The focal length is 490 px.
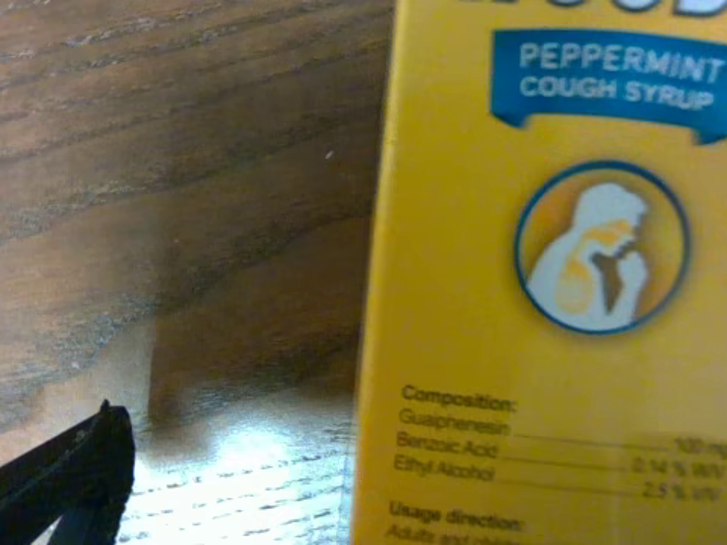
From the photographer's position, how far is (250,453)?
105mm

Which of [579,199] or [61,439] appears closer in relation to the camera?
[579,199]

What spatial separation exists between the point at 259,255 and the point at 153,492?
0.189 feet

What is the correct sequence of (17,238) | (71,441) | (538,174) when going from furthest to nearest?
(17,238) > (71,441) > (538,174)

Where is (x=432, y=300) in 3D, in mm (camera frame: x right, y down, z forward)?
(6, 3, 46)

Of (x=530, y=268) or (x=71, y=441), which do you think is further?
(x=71, y=441)

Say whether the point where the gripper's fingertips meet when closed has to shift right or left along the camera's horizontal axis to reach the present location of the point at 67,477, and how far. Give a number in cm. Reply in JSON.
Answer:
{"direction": "left", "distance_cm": 4.1}

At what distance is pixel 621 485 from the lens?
4.9 centimetres

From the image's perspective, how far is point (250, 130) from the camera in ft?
0.318

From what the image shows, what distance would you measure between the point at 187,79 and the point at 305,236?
0.039 metres

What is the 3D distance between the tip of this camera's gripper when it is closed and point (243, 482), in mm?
28

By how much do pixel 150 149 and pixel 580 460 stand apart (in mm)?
91

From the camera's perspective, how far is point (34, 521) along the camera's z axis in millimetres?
65

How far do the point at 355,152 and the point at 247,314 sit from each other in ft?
0.130

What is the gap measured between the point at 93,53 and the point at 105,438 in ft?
0.240

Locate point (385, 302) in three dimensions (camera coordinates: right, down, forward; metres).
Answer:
(0.002, 0.003, 0.047)

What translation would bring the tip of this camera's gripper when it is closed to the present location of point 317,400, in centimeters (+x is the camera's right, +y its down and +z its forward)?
(-0.6, -0.7, 0.9)

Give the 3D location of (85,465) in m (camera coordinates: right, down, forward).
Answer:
(-0.045, 0.031, 0.077)

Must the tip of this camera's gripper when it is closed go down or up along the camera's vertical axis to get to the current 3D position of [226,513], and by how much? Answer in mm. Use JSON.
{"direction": "down", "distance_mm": 19}

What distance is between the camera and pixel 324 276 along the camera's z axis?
101mm

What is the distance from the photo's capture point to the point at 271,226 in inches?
3.91

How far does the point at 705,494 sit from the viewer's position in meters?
0.049

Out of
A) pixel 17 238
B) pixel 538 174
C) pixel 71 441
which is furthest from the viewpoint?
pixel 17 238

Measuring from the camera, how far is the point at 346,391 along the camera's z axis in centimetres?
10.4

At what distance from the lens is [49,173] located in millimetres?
96

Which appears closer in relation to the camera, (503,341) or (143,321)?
(503,341)

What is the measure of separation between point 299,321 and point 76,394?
0.165ft
